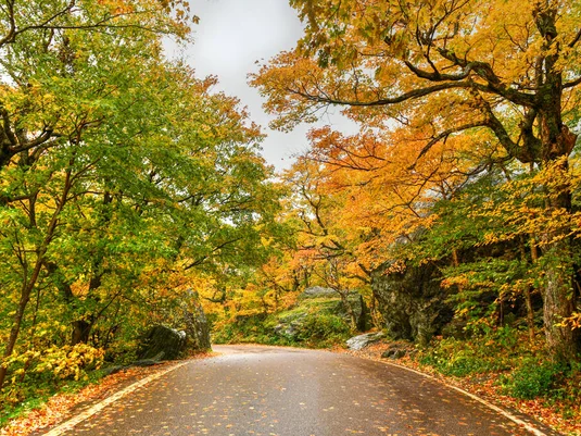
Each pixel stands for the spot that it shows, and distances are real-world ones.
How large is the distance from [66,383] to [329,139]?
8.98 meters

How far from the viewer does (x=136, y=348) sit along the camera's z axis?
43.7 feet

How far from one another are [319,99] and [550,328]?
267 inches

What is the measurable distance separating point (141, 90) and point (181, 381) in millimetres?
6604

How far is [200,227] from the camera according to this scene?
1041 centimetres

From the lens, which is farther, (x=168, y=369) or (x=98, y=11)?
(x=168, y=369)

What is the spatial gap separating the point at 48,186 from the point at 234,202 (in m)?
6.03

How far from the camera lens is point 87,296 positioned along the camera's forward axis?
369 inches

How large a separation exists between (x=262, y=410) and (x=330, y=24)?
556 cm

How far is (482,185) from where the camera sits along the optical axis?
9.85m

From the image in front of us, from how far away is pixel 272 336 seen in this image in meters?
26.7

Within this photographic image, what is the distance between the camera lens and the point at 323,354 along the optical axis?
15.8 metres

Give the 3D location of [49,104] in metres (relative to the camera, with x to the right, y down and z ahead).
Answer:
(-4.59, -2.15, 6.89)

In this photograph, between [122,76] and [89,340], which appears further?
[89,340]

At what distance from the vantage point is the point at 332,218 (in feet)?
70.0

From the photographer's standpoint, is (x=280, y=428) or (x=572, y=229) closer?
(x=280, y=428)

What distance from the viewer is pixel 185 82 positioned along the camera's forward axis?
13.3m

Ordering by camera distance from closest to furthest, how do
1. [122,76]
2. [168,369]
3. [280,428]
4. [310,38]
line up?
[310,38], [280,428], [122,76], [168,369]

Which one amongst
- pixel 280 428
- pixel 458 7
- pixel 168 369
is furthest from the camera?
pixel 168 369

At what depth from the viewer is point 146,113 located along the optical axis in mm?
7787

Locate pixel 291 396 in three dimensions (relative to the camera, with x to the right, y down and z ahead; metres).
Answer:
(0.02, 3.31, 6.77)

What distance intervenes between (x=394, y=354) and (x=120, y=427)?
36.7ft

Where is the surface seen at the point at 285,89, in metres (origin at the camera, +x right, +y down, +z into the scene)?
(-0.12, -2.85, 8.10)
